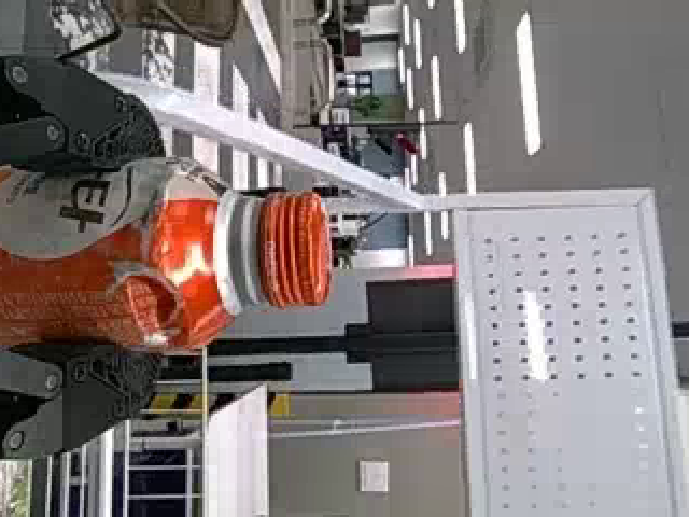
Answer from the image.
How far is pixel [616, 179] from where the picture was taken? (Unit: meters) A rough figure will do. 2.9
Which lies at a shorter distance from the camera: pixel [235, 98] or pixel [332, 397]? pixel [332, 397]
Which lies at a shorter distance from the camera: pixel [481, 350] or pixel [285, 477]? pixel [481, 350]
